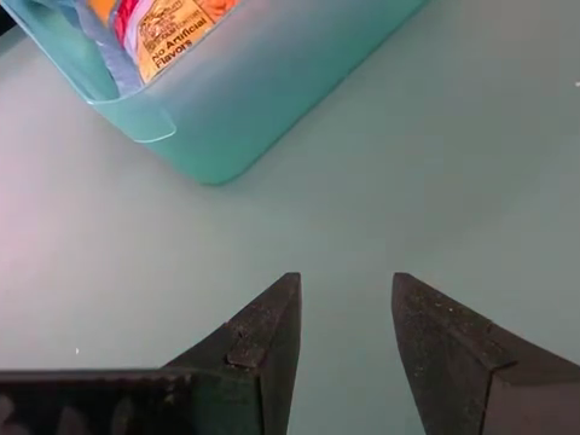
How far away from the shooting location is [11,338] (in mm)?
187

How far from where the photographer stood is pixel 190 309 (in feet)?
0.540

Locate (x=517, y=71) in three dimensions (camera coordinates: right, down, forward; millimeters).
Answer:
(99, -63, 164)

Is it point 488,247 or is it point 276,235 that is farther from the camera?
point 276,235

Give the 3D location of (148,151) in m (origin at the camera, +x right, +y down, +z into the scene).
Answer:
(-0.074, -0.035, 0.210)

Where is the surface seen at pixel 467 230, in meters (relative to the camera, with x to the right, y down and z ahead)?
(0.066, 0.005, 0.142)

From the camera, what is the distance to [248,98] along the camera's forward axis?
0.508 feet

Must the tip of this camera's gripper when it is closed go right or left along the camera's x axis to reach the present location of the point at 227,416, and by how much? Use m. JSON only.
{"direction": "left", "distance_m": 0.024}

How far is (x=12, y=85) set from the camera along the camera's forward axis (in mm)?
275

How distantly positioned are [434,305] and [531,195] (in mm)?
88

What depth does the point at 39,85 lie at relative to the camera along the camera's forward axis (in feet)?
0.871

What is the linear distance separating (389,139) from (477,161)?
0.038m

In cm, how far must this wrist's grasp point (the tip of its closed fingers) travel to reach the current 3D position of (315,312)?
4.3

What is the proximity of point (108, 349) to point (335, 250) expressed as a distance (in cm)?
10.5

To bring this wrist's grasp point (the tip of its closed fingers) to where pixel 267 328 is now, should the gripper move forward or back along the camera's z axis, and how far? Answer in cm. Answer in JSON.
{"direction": "back", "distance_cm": 3.6}

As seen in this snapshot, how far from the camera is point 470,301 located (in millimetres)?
132

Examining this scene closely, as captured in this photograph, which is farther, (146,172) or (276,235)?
(146,172)

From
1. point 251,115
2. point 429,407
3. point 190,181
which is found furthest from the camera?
point 190,181

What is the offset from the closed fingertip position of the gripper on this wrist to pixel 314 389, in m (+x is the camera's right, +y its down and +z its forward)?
(-0.007, 0.040, 0.028)

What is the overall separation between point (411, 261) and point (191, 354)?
0.332ft

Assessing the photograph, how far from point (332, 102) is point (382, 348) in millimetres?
114

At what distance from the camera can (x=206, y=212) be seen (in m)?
0.183

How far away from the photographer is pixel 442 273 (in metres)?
0.139

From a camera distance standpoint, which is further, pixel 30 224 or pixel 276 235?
pixel 30 224

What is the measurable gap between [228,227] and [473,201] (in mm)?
102

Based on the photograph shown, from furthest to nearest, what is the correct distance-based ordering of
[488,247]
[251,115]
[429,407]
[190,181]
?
[190,181] > [251,115] > [488,247] > [429,407]

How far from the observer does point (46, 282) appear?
0.639 feet
